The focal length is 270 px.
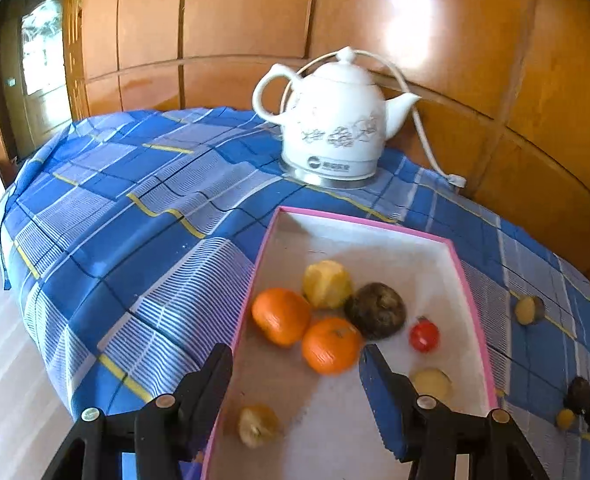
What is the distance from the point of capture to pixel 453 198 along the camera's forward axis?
411 millimetres

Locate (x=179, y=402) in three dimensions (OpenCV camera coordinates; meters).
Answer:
(-0.036, 0.049, 0.066)

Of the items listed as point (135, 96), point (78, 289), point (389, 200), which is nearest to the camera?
point (78, 289)

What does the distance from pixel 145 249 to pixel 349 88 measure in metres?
0.302

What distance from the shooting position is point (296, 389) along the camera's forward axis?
16.0cm

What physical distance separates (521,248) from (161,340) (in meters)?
0.523

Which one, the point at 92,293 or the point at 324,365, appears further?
the point at 92,293

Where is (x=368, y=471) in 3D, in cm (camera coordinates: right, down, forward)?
(4.8, 14.3, 11.7)

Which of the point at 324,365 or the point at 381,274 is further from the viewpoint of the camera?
the point at 381,274

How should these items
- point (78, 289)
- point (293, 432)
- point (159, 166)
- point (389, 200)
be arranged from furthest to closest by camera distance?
point (159, 166)
point (389, 200)
point (78, 289)
point (293, 432)

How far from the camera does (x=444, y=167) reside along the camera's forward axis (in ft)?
1.494

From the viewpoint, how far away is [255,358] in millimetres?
173

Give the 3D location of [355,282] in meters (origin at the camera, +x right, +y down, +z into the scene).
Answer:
(0.056, 0.038, 0.239)

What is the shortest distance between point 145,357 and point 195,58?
0.723 meters

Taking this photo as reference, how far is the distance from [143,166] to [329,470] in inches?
18.90

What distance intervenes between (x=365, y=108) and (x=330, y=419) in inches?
13.26

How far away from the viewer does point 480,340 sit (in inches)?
6.65

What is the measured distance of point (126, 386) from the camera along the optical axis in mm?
144

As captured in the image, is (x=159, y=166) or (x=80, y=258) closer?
(x=80, y=258)

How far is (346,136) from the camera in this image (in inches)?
12.73

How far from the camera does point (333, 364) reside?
0.152m

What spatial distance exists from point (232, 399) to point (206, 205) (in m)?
0.221

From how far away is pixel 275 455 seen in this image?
12.4 centimetres
